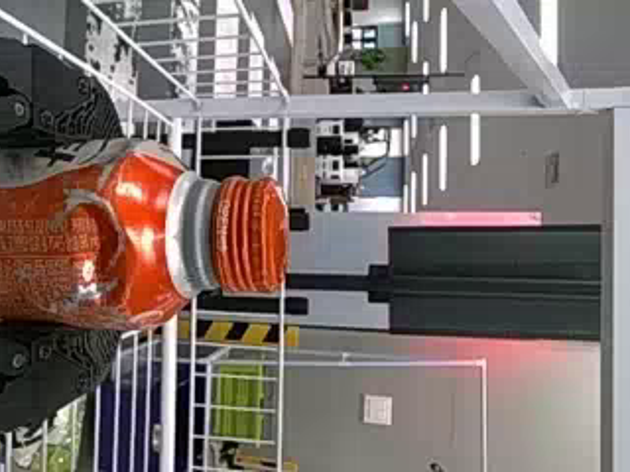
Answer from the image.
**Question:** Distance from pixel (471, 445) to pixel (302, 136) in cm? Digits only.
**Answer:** 150

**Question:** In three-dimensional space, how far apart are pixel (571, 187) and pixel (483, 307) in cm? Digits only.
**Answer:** 273

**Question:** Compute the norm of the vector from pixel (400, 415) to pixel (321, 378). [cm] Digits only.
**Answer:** 38

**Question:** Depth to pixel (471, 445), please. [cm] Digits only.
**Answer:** 190

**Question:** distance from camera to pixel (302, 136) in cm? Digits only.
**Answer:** 154

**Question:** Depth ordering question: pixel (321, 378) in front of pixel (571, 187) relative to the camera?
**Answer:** yes

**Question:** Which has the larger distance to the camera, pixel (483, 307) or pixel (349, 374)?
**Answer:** pixel (349, 374)

